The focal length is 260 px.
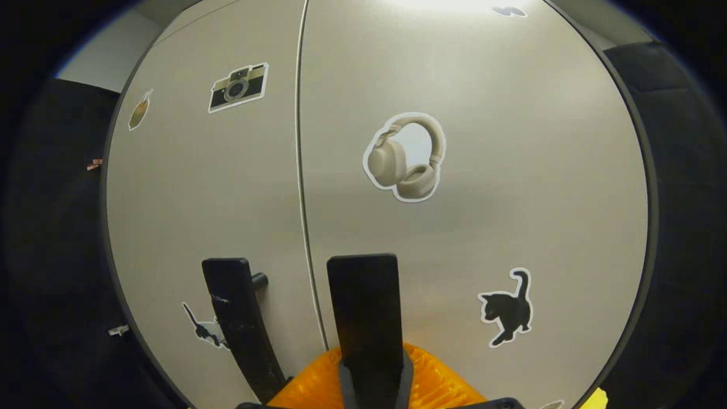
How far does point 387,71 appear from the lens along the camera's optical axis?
5.19 inches

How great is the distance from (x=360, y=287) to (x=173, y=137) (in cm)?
19.0

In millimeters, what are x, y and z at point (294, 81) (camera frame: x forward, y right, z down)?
(139, -44, -90)

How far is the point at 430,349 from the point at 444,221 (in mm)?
92

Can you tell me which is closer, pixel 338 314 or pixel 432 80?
pixel 338 314

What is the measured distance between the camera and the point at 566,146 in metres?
0.117

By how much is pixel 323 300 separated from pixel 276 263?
3.7 cm

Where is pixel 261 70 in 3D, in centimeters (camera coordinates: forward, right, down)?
(14.2, -7.2, -10.9)

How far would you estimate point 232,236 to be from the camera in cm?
14.3

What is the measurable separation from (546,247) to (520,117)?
0.090 metres

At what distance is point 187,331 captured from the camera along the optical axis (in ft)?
0.498

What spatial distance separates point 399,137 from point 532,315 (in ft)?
0.491

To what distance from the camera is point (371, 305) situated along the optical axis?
98mm

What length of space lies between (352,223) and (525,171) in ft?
0.345

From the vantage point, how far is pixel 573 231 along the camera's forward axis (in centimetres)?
11.6

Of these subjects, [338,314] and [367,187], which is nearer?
[338,314]

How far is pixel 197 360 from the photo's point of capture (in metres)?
0.152

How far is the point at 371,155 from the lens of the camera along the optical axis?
132 millimetres

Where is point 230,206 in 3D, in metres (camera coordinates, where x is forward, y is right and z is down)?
(0.143, -0.084, -0.001)

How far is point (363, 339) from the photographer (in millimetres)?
98
